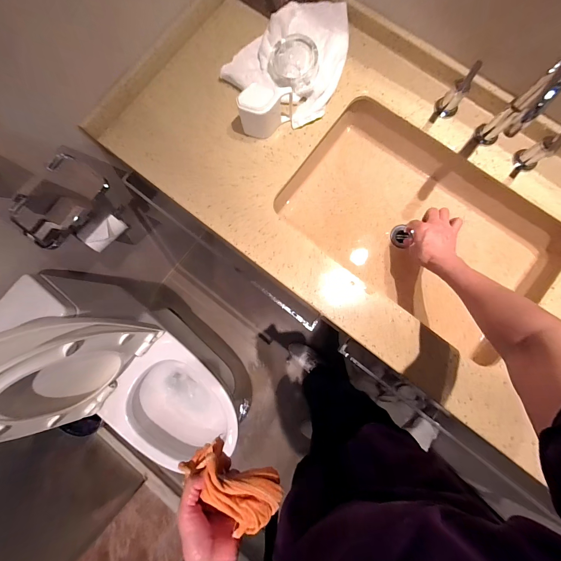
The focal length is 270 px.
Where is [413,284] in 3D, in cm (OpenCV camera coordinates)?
(32.9, 0.9, 67.5)

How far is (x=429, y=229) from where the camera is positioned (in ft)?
1.813

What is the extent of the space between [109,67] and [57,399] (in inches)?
33.87

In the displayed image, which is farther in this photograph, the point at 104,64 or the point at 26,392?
the point at 26,392

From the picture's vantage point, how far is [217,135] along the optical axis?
0.620m

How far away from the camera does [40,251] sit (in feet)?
2.541

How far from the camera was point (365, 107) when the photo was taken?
674mm

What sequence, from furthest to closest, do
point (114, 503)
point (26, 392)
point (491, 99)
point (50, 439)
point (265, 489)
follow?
point (50, 439) → point (114, 503) → point (26, 392) → point (491, 99) → point (265, 489)

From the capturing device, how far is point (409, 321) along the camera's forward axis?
0.556 meters

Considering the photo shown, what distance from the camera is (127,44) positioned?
1.974 ft

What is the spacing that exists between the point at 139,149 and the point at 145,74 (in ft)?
0.577

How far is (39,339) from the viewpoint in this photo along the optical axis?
25.69 inches

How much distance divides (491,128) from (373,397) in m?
1.033

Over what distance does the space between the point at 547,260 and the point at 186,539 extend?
87.6cm

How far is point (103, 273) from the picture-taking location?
104.1cm

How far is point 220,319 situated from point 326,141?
98.8 centimetres

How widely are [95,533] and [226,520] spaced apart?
1.039 metres

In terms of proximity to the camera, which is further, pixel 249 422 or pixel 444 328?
pixel 249 422

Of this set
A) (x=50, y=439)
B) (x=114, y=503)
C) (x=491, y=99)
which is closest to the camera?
(x=491, y=99)

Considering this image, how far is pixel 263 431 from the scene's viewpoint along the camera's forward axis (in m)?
1.309

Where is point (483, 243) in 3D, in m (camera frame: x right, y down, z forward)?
(0.510, -0.093, 0.686)

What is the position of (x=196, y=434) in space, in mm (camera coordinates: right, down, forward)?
(-330, 603, 1069)

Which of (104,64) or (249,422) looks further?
(249,422)
